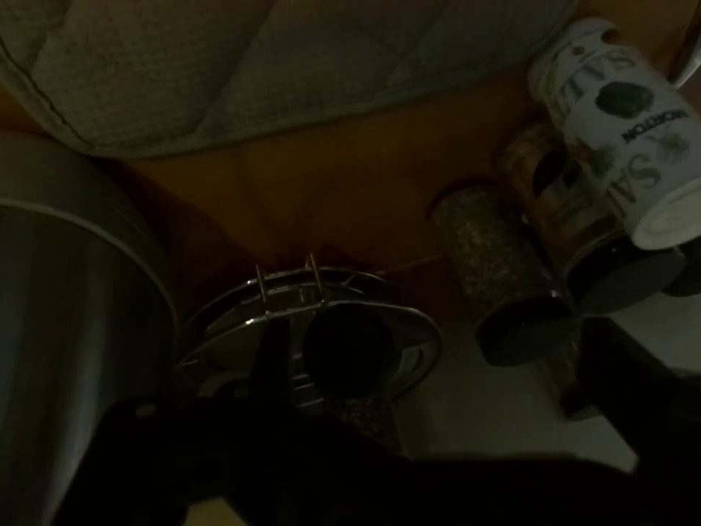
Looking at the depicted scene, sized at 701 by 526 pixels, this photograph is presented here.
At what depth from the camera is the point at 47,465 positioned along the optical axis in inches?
6.35

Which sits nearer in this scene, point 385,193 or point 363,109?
point 363,109

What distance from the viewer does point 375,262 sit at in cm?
32.8

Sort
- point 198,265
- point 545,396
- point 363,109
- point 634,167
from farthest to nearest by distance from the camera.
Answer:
point 545,396
point 198,265
point 363,109
point 634,167

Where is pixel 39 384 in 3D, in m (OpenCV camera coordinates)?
(-0.097, 0.038, 0.165)

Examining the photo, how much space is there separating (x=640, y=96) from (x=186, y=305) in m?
0.247

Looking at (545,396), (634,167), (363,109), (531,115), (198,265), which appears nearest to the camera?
(634,167)

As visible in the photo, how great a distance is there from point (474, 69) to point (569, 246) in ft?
0.274

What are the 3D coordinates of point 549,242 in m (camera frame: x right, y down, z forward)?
(0.089, -0.009, 0.242)

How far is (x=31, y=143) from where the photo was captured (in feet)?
0.621

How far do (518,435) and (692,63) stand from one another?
245 millimetres

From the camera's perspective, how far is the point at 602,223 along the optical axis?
0.219 meters

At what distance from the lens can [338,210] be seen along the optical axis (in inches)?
11.05

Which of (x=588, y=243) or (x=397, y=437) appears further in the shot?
(x=397, y=437)

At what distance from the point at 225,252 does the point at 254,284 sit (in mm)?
23

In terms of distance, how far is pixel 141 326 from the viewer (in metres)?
0.211

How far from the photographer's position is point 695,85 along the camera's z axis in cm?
26.9

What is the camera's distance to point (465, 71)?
21.6 centimetres

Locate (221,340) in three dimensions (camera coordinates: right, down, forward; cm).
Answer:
(-7.9, 4.8, 32.4)

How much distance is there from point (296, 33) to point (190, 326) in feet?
0.587

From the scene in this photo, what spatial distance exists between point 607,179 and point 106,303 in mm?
186

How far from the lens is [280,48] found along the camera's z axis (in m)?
0.189

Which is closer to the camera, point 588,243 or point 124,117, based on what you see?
point 124,117
